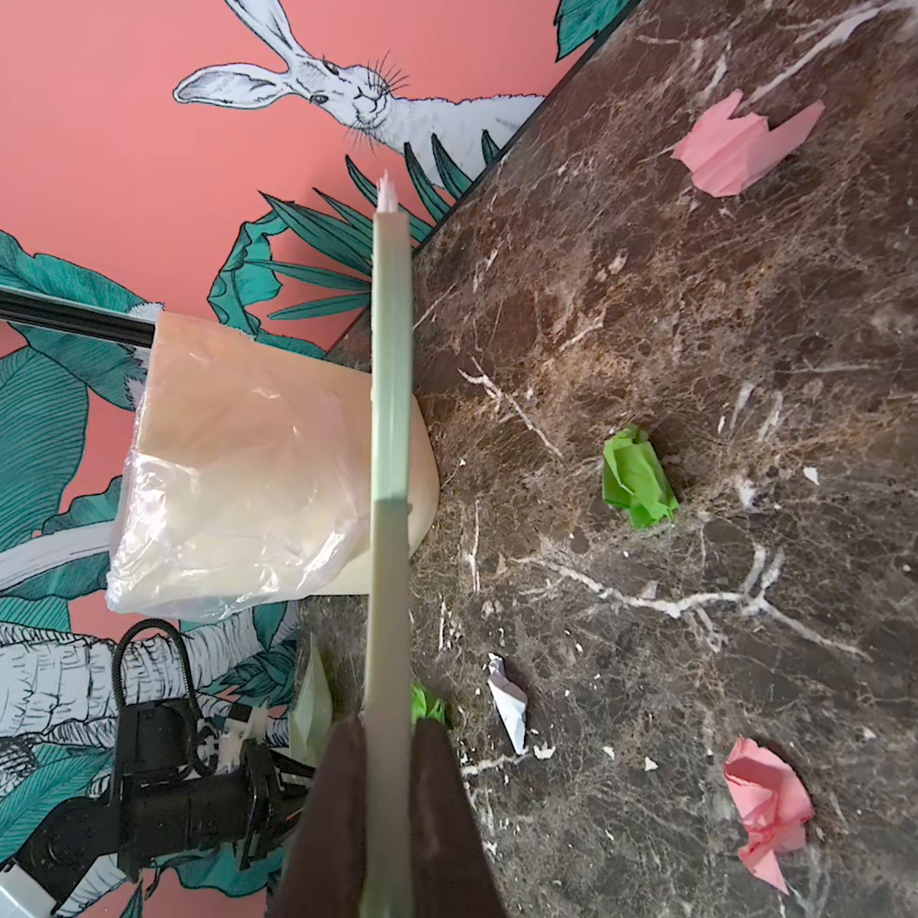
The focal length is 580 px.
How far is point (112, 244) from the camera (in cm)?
76.7
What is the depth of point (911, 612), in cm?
21.9
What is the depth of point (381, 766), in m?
0.082
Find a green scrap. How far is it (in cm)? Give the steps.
Location: (632, 479)
Endpoints: (603, 494), (662, 466)
Apparent span = sqrt((662 - 603)^2 + (494 - 466)^2) = 65 px
Physical span: about 3.4 cm
Distance = focal length * physical span / apparent span = 580 * 3.4 / 65 = 30.3 cm
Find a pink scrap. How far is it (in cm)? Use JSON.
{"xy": [730, 151], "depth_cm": 30.6}
